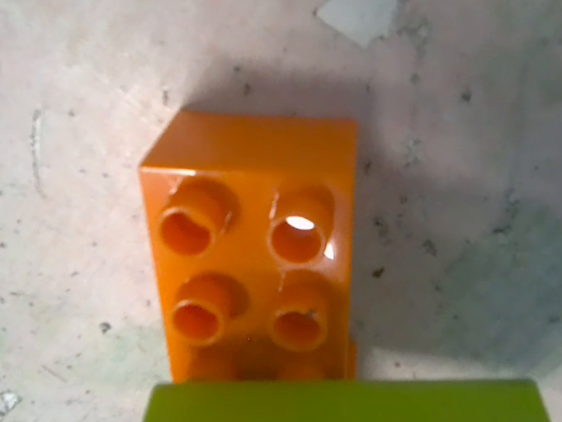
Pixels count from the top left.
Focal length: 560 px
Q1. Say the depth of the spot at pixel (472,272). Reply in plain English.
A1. The distance between the lens and the spot at pixel (472,272) is 10.9 centimeters.

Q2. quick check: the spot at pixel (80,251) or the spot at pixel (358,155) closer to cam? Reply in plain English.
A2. When the spot at pixel (80,251) and the spot at pixel (358,155) are compared by distance to the camera, the closer is the spot at pixel (358,155).

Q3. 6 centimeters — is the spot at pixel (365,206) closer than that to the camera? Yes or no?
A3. no

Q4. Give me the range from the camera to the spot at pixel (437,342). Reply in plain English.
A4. Along the camera's viewing axis, the spot at pixel (437,342) is 12.0 centimeters out.

